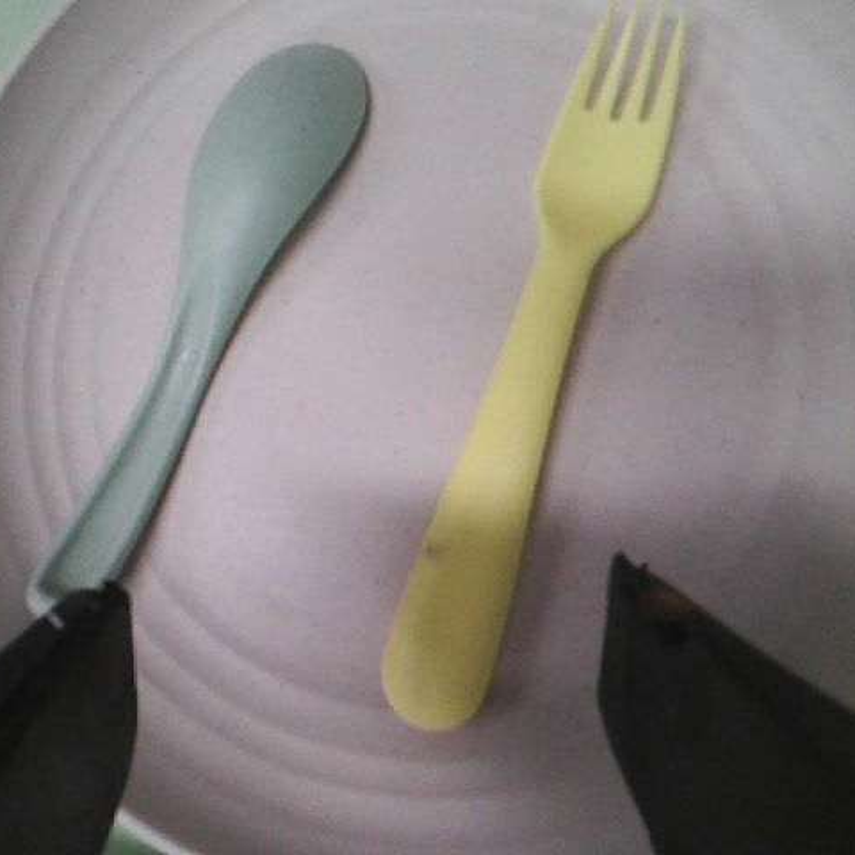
**Question:** How far from the tips of my gripper is the fork?
**Answer:** 0.128 m

**Question:** How far from the tips of my gripper is the small teal-green utensil?
**Answer:** 0.131 m

**Question:** How far from the tips of my gripper is the plate located at (736, 444)?
**Answer:** 0.107 m

